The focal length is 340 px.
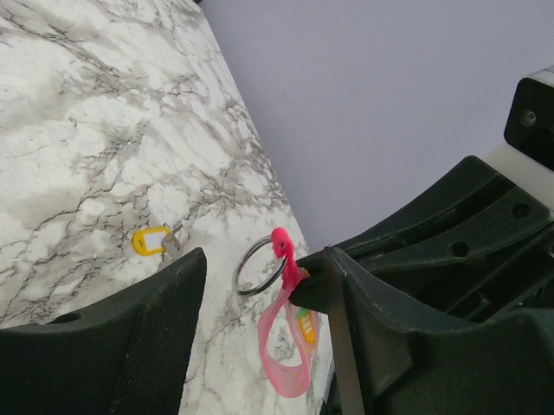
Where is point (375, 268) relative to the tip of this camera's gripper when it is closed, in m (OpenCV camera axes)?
(0.051, 0.007, 0.006)

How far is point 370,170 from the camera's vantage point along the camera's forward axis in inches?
27.22

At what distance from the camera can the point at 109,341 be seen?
64 mm

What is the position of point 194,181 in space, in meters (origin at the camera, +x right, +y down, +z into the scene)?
(-0.101, -0.037, 0.400)

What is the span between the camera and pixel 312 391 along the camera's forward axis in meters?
0.467

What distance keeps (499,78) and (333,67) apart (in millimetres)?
300

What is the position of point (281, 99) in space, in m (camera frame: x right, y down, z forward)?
(0.003, -0.238, 0.718)

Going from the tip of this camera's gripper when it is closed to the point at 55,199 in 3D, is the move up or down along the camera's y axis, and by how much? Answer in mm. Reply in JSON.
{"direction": "up", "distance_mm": 27}

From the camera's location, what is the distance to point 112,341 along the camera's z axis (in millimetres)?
66

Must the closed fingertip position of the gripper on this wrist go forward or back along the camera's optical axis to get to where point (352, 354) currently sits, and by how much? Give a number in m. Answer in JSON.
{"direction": "back", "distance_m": 0.055}

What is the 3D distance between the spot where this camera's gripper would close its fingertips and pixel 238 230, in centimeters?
30.7

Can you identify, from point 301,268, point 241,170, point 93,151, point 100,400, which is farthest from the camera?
point 241,170

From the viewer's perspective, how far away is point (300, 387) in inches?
7.03

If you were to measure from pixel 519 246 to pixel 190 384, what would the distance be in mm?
250

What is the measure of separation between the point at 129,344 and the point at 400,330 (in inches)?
2.20

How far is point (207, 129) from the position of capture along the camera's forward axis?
48.7 cm

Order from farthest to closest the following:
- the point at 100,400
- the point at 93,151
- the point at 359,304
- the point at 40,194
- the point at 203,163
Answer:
the point at 203,163 → the point at 93,151 → the point at 40,194 → the point at 359,304 → the point at 100,400

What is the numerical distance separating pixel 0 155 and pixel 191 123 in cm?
26.6

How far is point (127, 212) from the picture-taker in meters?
0.282

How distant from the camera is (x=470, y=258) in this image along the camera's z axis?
15.4 cm

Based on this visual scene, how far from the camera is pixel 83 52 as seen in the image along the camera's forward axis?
1.013 feet

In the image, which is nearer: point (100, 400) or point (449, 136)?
point (100, 400)

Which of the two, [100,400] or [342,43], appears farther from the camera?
[342,43]

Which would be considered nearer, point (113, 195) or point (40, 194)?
point (40, 194)

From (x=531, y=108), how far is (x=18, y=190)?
0.964 ft

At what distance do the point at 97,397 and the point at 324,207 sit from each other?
67.6 centimetres

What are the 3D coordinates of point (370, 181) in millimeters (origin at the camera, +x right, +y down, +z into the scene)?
(186, -62, 695)
